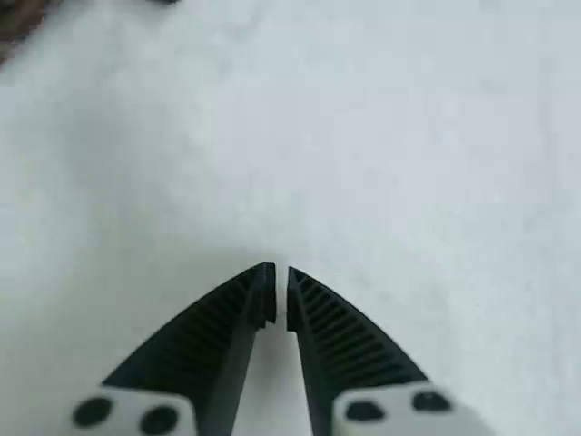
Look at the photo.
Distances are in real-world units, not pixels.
The spot at (32, 399) is how far from the spot at (115, 172)?

0.089 m

The spot at (388, 204): more than 0.1 m from the lens or not? Answer yes or no.

yes

Given the spot at (261, 60) and the spot at (124, 391), return the one closer to the camera.

the spot at (124, 391)

